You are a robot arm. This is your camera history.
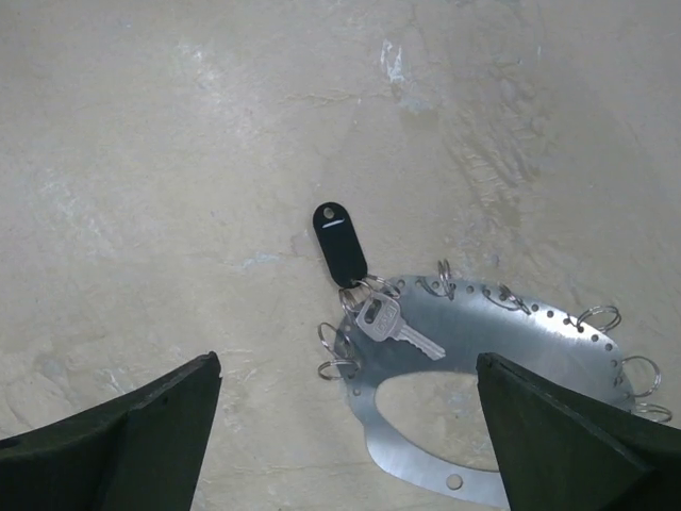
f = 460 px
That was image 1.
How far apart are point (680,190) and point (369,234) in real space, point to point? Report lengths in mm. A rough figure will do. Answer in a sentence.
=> The vector from point (680,190) to point (369,234) has a length of 182 mm.
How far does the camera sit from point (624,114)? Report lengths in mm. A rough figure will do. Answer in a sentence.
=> The z-distance from the camera to point (624,114) is 260 mm.
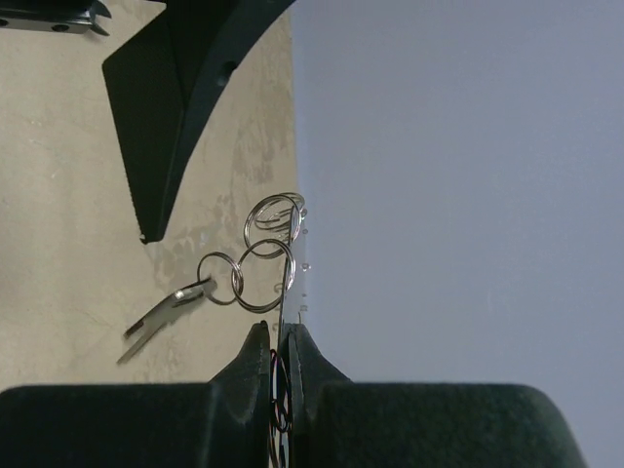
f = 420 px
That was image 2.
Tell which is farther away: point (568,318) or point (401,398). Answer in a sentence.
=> Of the pair point (568,318) and point (401,398), the one farther out is point (568,318).
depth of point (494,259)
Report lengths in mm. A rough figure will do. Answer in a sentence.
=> The depth of point (494,259) is 611 mm.
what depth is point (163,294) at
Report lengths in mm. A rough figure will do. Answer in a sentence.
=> Relative to the camera, point (163,294) sits at a depth of 435 mm.
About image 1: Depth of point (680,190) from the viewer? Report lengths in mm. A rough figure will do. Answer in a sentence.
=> The estimated depth of point (680,190) from the camera is 260 mm.
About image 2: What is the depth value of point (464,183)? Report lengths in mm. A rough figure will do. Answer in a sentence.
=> From the lens, point (464,183) is about 634 mm away.
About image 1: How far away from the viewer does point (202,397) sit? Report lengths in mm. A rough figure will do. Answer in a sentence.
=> The camera sees point (202,397) at a depth of 123 mm.
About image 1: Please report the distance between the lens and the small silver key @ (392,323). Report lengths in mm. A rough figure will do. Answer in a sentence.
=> The scene depth at the small silver key @ (392,323) is 258 mm.
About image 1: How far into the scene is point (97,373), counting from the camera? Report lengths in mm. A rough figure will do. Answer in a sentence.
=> The distance from the camera to point (97,373) is 258 mm.
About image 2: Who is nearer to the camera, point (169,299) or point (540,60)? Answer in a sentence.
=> Of point (169,299) and point (540,60), the shallower in depth is point (169,299).
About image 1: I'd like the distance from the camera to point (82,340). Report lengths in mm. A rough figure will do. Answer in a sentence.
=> Looking through the camera, point (82,340) is about 258 mm away.
